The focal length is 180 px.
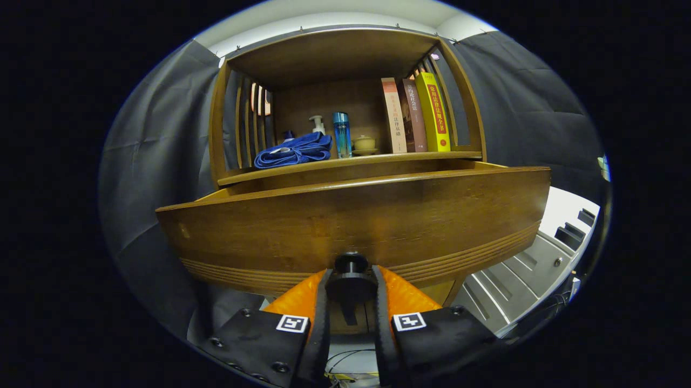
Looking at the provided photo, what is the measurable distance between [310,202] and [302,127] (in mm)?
586

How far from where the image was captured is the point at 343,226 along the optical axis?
14.3 cm

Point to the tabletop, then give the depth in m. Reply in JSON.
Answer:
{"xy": [410, 157], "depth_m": 0.281}

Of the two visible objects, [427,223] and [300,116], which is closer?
[427,223]

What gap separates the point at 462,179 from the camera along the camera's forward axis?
131 mm

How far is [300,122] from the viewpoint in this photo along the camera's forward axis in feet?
1.946

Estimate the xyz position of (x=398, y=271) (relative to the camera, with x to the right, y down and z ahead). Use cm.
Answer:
(4.8, 8.0, 15.8)

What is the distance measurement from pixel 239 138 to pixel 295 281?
42.5 centimetres

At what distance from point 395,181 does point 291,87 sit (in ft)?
2.305

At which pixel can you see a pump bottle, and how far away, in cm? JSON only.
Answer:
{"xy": [317, 124], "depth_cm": 56.7}

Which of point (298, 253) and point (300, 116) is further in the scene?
point (300, 116)

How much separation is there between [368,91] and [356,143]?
10.96 inches

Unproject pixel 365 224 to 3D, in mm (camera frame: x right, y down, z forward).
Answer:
(12, 22, 142)

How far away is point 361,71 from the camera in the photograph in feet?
1.549

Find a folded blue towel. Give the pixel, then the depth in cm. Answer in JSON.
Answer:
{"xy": [295, 150], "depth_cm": 37.9}

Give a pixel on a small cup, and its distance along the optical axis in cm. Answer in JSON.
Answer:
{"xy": [364, 143], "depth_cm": 53.6}

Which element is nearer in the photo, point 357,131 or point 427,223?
point 427,223

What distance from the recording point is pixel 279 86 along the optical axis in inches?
19.89

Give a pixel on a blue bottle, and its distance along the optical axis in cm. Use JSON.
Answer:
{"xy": [341, 134], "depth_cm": 56.0}

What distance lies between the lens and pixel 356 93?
55.9 cm

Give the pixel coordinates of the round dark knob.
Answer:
(350, 277)

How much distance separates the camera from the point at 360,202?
137 millimetres

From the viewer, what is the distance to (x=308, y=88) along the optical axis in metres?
0.549
